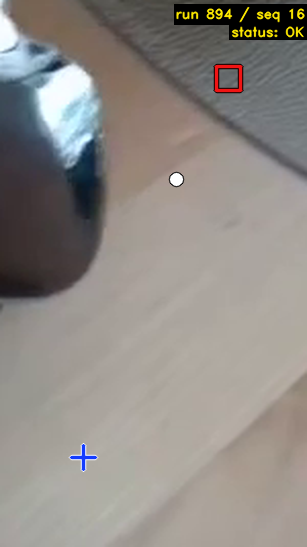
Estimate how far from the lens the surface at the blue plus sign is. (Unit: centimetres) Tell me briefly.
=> Depth: 11.8 cm.
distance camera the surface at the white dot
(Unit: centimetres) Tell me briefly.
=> Close to 13.6 cm.
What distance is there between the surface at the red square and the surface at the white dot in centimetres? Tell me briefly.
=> Approximately 2.8 cm.
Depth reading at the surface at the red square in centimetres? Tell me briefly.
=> 14.4 cm.
